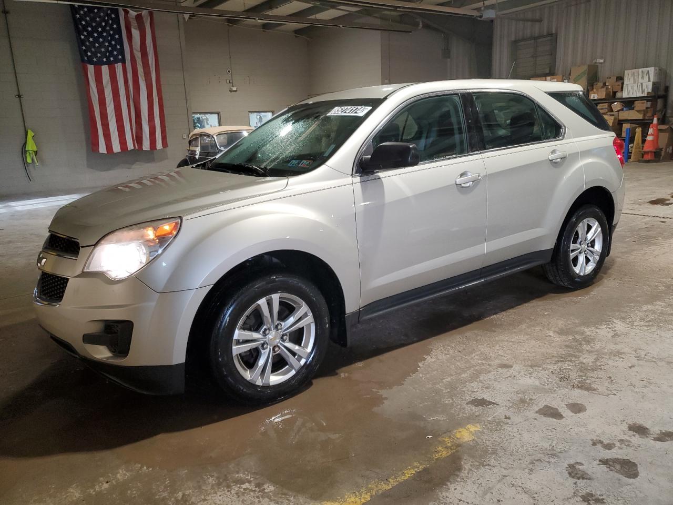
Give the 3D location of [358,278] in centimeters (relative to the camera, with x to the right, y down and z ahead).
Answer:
(12, 14, 281)

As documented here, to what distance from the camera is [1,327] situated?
3887mm

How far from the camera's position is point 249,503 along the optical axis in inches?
76.8

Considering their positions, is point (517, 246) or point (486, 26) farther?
point (486, 26)

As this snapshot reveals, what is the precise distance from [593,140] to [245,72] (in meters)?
16.9

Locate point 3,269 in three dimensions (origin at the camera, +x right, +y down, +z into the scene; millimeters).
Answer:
(-3554, 182, 5562)

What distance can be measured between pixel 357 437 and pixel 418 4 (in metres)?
13.2

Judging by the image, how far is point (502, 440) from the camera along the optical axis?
2260 mm

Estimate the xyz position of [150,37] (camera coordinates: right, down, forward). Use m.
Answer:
(-4.84, -5.59, 13.52)

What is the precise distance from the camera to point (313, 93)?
65.6ft

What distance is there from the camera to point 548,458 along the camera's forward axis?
2.12 m

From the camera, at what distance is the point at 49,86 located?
12773 millimetres

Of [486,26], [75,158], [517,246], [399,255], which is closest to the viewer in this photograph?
[399,255]

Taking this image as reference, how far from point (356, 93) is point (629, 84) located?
1333 cm

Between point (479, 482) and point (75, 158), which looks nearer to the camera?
point (479, 482)

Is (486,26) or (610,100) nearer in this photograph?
(610,100)

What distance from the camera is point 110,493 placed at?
2.05m

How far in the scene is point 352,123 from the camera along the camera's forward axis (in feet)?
9.75

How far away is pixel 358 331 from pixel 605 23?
49.9 ft

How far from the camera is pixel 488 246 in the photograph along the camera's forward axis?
11.0 ft

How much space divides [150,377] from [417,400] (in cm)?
129

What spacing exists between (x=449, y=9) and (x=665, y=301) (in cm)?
1270

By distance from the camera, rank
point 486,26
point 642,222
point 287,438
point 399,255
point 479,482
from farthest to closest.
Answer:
point 486,26 > point 642,222 > point 399,255 > point 287,438 > point 479,482
